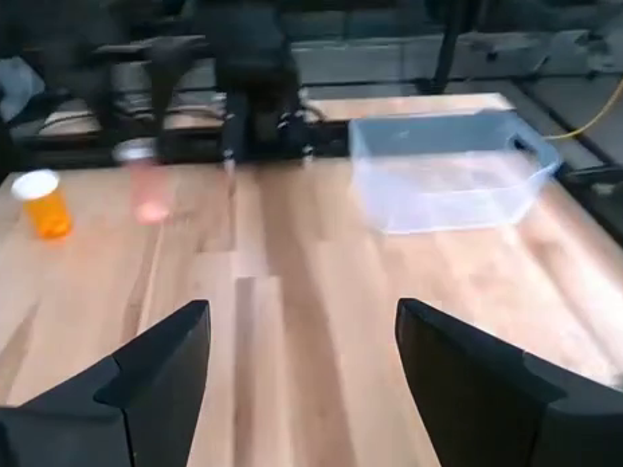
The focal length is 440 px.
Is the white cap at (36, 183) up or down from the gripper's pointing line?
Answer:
Down.
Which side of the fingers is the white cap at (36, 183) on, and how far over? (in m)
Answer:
Left: 0.254 m.
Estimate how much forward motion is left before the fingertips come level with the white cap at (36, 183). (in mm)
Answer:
350 mm.
